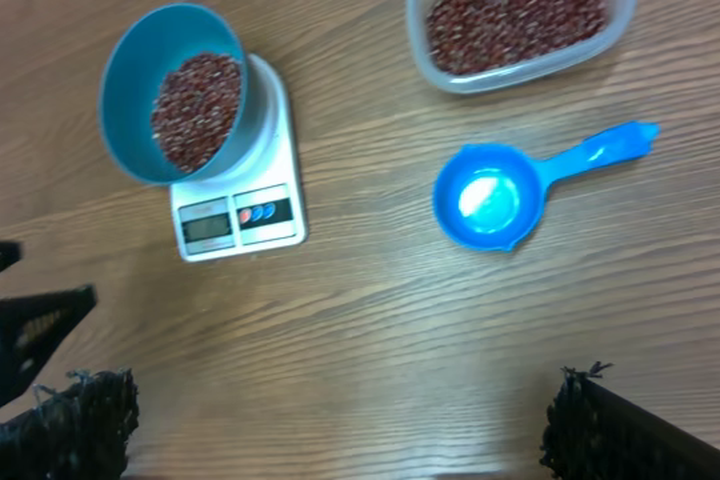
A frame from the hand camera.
- How big a vertical shift, in the gripper frame, aims the gripper at the blue bowl at pixel 182,31? Answer in inches.
- In the end effector frame, the vertical misalignment between the approach axis and the blue bowl at pixel 182,31 is 3 inches up.
- In the direction the gripper is pointing, how far off is the blue scoop at pixel 492,184? Answer in inches.
- Along where the gripper points, the separation between its tips and the blue scoop at pixel 492,184 is 12 inches.
- If the gripper moves 7 inches in the direction it points, is it still short of the blue bowl at pixel 182,31, or not?
- Yes
- How far does the hand have to reach forward to get level with the scale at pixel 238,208? Answer in inches.
- Along the gripper's pointing direction, the scale lies ahead of the fingertips by 14 inches.
- am i left of the scale
- No
